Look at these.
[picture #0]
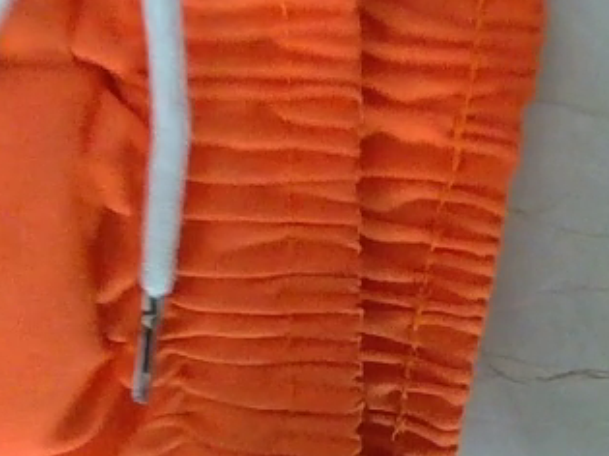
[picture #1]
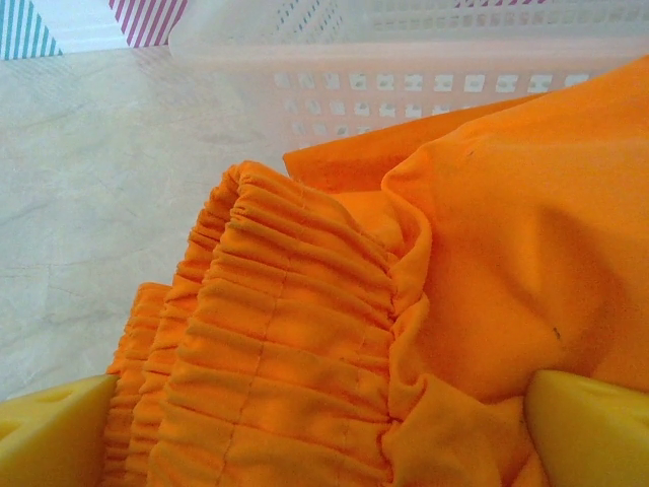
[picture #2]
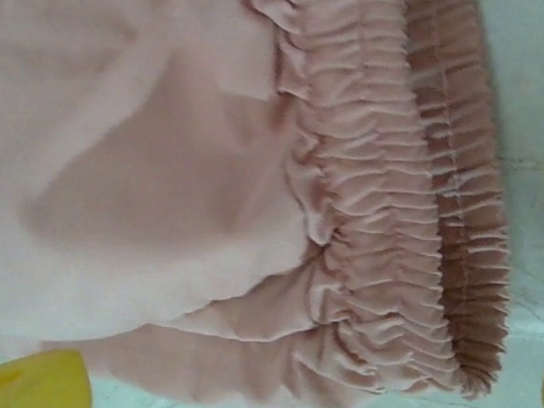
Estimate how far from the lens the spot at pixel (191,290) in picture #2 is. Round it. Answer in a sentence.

Measured from the camera, the spot at pixel (191,290) in picture #2 is 16 centimetres away.

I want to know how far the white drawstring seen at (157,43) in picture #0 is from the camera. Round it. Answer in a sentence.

The z-distance from the camera to the white drawstring seen at (157,43) in picture #0 is 10 centimetres.

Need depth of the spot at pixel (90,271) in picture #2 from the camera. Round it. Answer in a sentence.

The depth of the spot at pixel (90,271) in picture #2 is 16 centimetres.

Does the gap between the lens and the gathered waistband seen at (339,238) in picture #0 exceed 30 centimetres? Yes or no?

no

